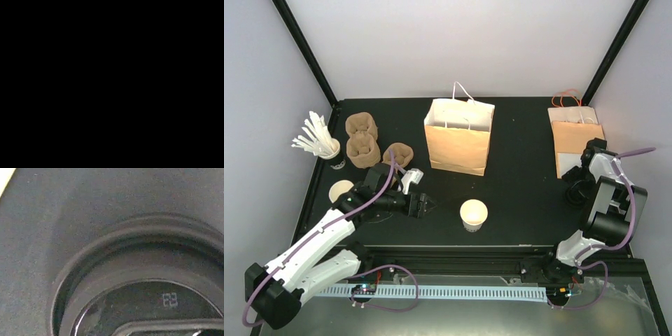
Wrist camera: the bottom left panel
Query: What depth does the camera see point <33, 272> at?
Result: Its depth is about 5.4 inches.
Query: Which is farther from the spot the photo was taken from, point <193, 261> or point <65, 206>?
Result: Point <65, 206>, by depth.
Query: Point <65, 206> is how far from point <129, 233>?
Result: Looks like 1.5 inches.
